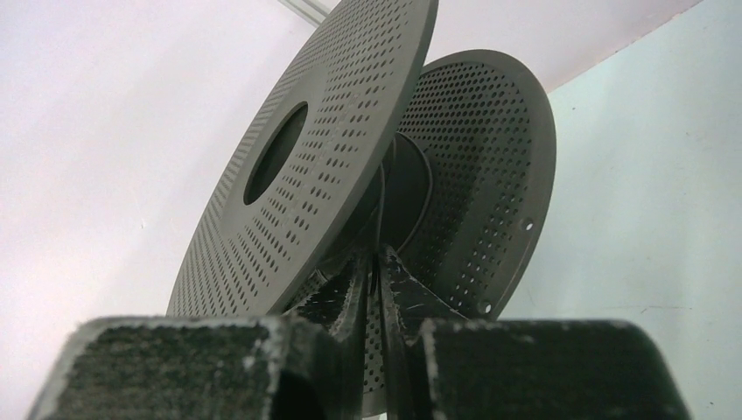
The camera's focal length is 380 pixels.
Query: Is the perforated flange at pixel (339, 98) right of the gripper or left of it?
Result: Left
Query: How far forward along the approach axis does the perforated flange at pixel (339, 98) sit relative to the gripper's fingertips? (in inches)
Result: About 1.6 inches
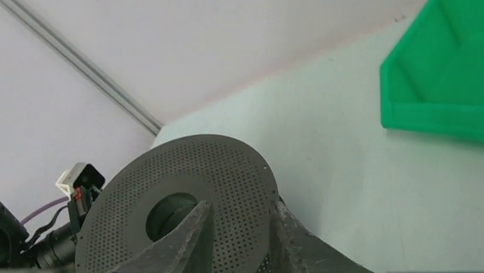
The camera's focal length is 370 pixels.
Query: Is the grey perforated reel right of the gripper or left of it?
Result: Left
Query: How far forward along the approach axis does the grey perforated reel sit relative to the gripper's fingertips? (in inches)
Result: About 5.6 inches
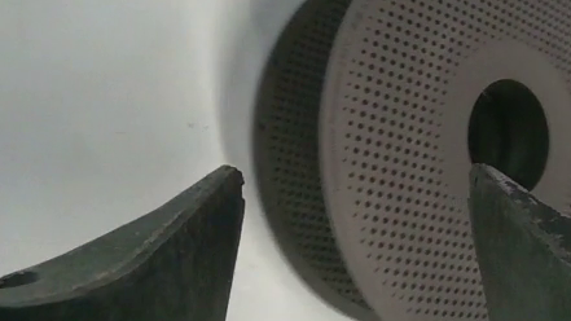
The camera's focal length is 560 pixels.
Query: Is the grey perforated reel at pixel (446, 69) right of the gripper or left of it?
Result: Right
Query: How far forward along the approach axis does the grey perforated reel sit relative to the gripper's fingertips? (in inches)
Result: About 3.2 inches
